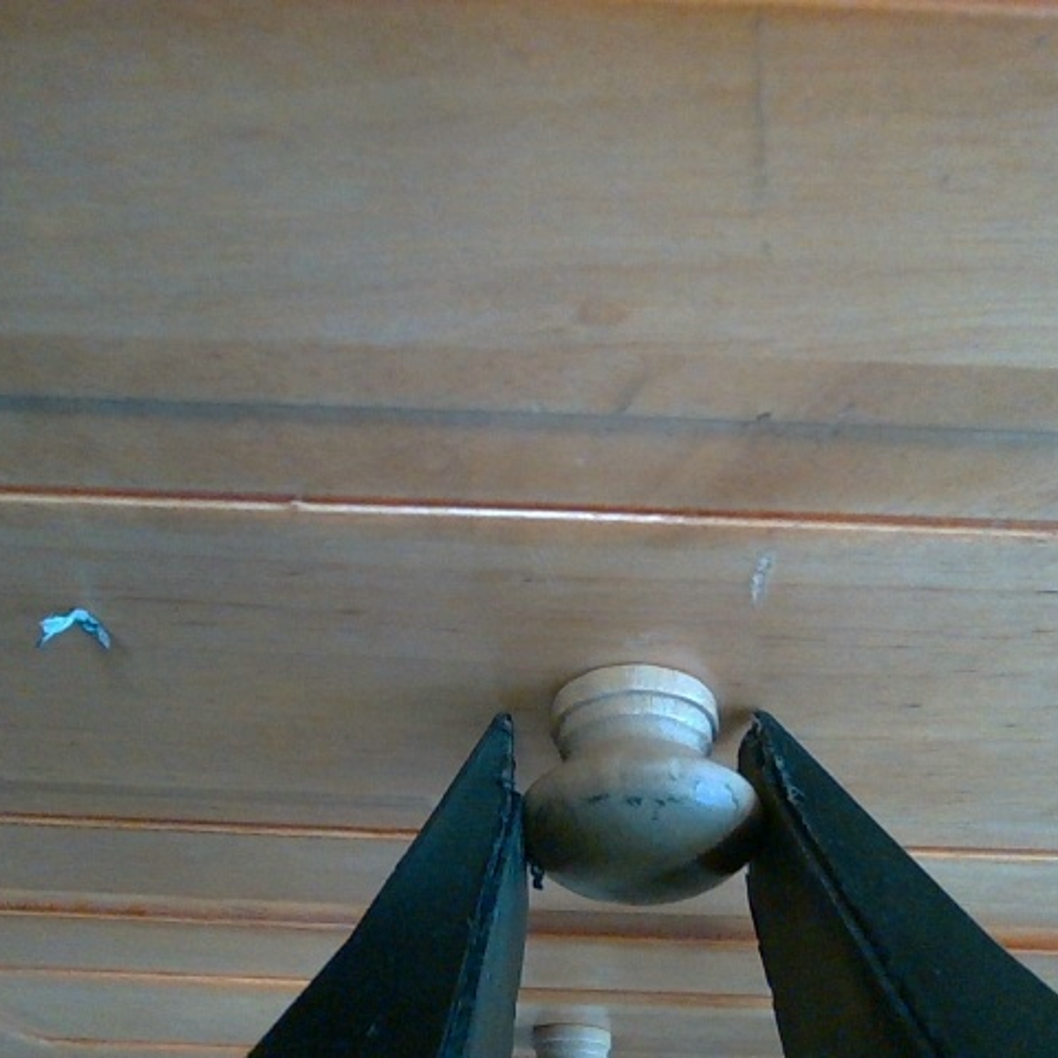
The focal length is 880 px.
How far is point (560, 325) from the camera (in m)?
0.065
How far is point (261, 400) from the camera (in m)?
0.070
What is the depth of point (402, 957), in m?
0.063
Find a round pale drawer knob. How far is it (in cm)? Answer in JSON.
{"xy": [638, 821], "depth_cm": 8.2}
